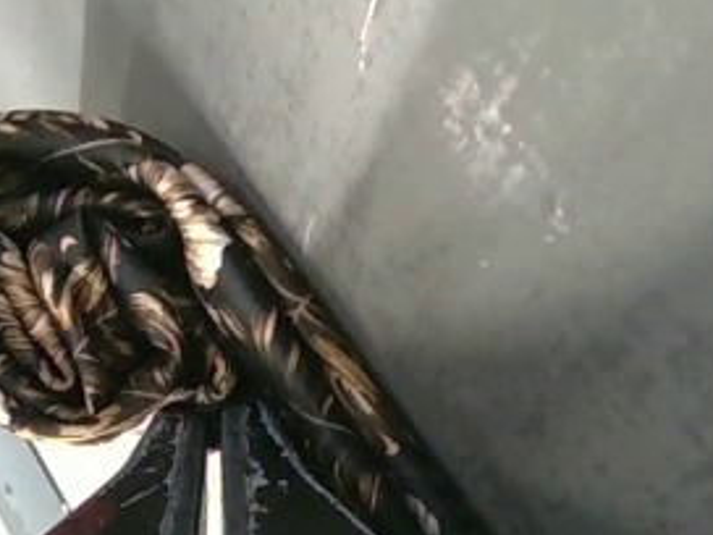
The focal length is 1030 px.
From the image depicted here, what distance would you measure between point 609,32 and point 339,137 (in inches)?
1.51

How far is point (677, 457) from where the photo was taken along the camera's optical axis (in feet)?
0.282

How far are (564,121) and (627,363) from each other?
0.068ft

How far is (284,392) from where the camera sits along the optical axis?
0.119 meters

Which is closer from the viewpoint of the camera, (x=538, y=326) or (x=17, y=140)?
(x=538, y=326)

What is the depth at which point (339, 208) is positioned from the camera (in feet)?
0.367

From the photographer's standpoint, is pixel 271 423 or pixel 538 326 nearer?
pixel 538 326

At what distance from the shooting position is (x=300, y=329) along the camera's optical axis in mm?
119

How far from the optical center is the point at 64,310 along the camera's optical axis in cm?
12.6

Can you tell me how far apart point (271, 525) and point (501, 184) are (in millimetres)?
36

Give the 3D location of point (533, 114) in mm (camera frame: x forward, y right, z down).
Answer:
(83, 14, -12)

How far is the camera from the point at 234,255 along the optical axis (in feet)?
0.398

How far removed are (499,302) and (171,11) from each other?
57 mm

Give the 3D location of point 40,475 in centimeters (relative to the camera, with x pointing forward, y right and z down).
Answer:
(33.9, -10.7, 7.1)

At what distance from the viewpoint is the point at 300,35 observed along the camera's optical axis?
0.342ft

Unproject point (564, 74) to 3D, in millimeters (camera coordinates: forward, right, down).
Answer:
(78, 15, -14)

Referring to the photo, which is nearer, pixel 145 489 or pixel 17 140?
pixel 145 489

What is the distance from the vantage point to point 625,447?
9.1cm

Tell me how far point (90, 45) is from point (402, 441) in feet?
0.251

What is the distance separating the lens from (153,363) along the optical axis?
127 millimetres

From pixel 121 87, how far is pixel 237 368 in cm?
4.7
